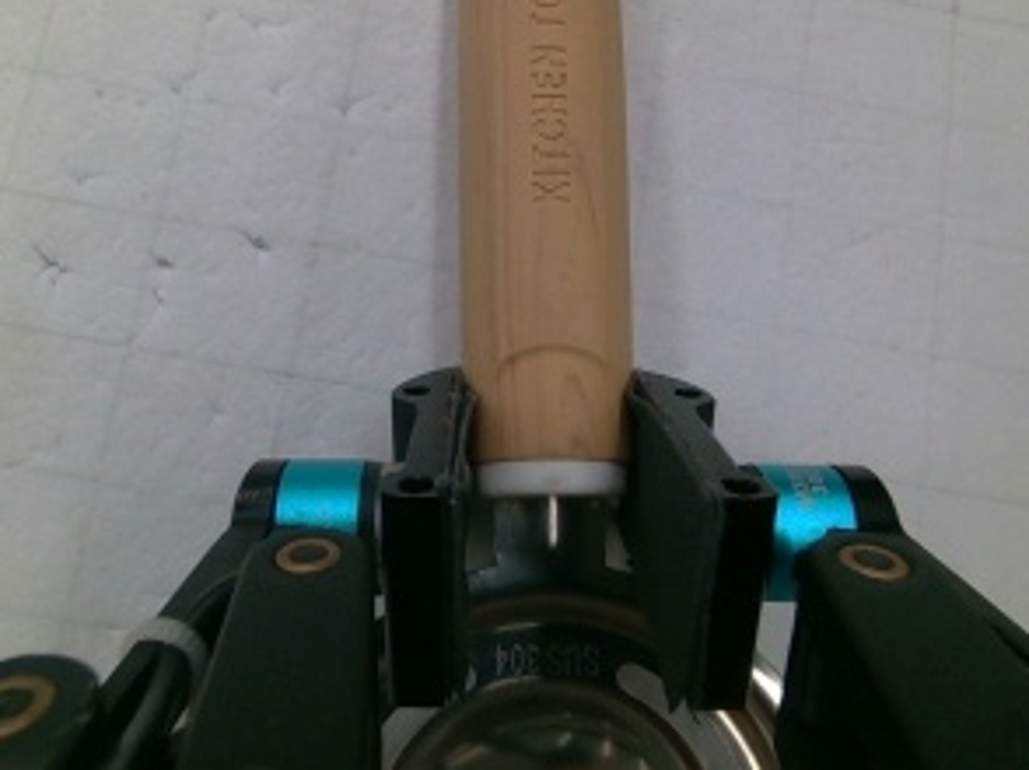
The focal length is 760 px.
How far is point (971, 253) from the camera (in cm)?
11.9
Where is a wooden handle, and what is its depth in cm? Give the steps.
Position in the image: (547, 285)
Endpoints: (464, 222), (625, 219)
Size in pixels = sqrt((625 - 464)^2 + (222 - 219)^2) = 161 px
Physical size ≈ 1.9 cm
Depth = focal length * physical size / size in pixels = 760 * 1.9 / 161 = 9.0 cm
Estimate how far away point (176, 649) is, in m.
0.065
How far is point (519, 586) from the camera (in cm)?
8.2
